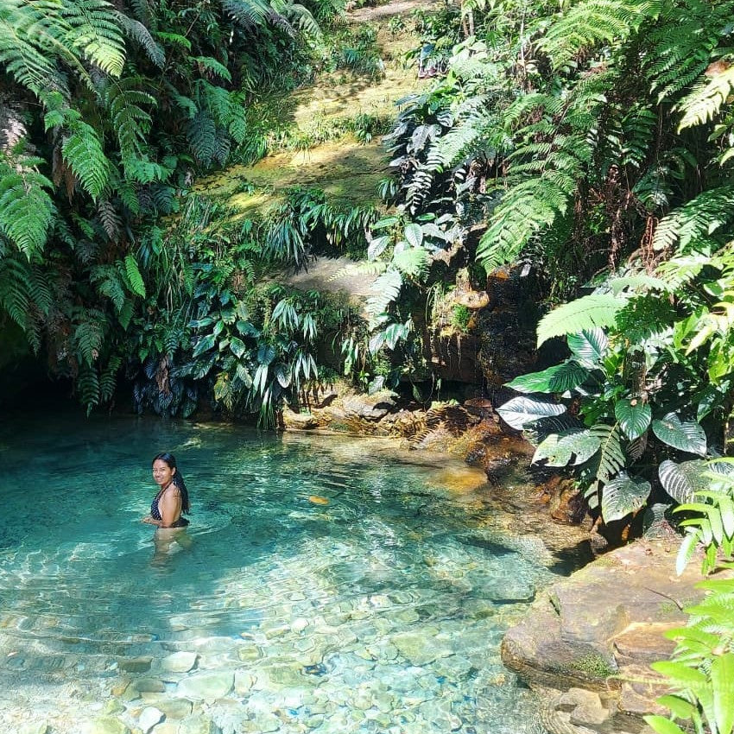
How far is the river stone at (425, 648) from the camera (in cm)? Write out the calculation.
Edge pixels: (400, 654), (446, 638)
Actual size ≈ 23.0 cm
Apparent size = sqrt((446 - 400)^2 + (654 - 638)^2) = 49 px
Focal length ≈ 730 px
Distance = focal length * actual size / apparent size = 730 * 23.0 / 49 = 342.7 cm
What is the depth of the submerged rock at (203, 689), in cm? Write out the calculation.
Edge pixels: (178, 692), (234, 683)
Actual size ≈ 24.5 cm
Apparent size = sqrt((234 - 178)^2 + (692 - 683)^2) = 57 px
Distance = focal length * actual size / apparent size = 730 * 24.5 / 57 = 313.8 cm
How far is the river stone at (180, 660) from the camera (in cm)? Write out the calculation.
Edge pixels: (161, 662), (197, 662)
Actual size ≈ 16.4 cm
Apparent size = 197 - 161 = 36 px
Distance = focal length * actual size / apparent size = 730 * 16.4 / 36 = 332.6 cm
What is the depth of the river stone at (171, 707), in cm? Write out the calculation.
Edge pixels: (154, 706), (192, 706)
Actual size ≈ 15.5 cm
Apparent size = 192 - 154 = 38 px
Distance = focal length * actual size / apparent size = 730 * 15.5 / 38 = 297.8 cm
